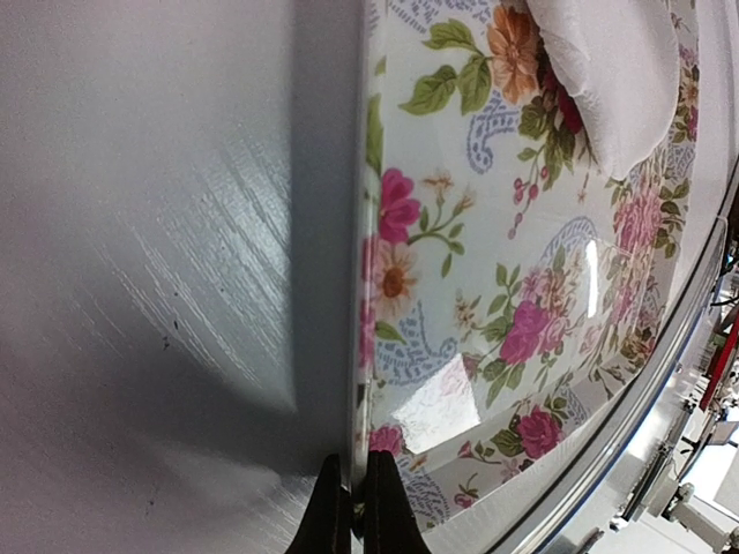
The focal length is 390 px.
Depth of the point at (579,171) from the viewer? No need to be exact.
Maybe 11 centimetres.

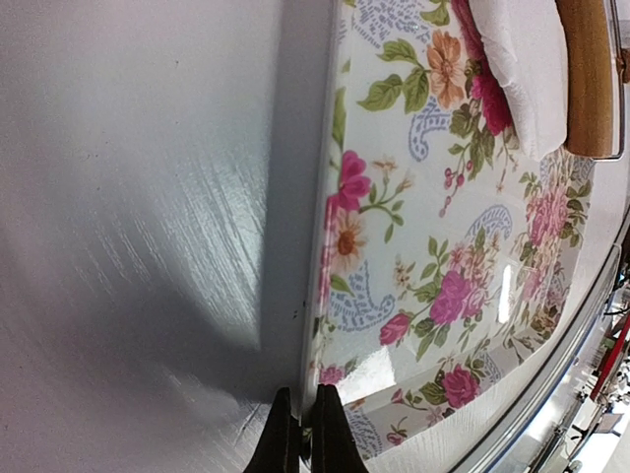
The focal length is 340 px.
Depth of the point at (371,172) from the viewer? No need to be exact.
Maybe 9 centimetres.

